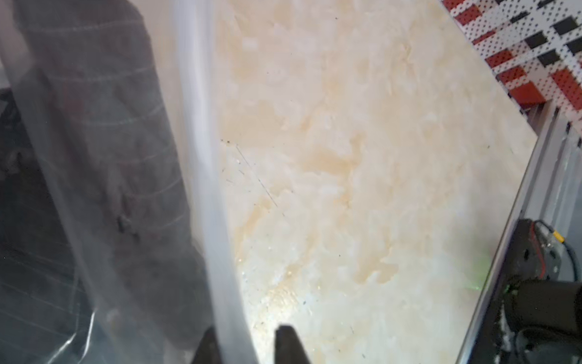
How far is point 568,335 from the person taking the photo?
1.120 feet

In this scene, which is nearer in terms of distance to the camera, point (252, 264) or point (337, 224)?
point (252, 264)

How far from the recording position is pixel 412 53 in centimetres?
40.5

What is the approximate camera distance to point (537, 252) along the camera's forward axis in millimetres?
427

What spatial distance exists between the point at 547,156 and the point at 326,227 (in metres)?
0.384

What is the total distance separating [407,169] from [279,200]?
15.6cm

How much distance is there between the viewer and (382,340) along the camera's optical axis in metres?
0.309

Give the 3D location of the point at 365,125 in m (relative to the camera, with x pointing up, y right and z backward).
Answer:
(0.055, 0.072, -0.344)

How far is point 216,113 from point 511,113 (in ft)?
1.371

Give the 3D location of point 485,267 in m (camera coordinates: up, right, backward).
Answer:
(-0.084, 0.205, -0.398)

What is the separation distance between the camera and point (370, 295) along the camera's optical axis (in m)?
0.311

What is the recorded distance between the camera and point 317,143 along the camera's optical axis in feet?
1.015

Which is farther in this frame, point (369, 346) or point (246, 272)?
point (369, 346)

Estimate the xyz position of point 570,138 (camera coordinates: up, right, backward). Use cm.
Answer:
(6.2, 40.3, -54.4)

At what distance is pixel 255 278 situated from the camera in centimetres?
25.7

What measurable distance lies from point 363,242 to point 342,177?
2.28 inches

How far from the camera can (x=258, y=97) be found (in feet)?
0.933

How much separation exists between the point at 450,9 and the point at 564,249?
1.115 ft

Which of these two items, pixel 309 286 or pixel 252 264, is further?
pixel 309 286

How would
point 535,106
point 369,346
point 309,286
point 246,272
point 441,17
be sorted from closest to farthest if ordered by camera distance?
point 246,272 → point 309,286 → point 369,346 → point 441,17 → point 535,106

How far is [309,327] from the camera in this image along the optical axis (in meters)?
0.275

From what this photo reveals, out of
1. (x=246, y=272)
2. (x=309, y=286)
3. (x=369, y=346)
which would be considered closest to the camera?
(x=246, y=272)

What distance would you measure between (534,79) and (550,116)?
5.4cm
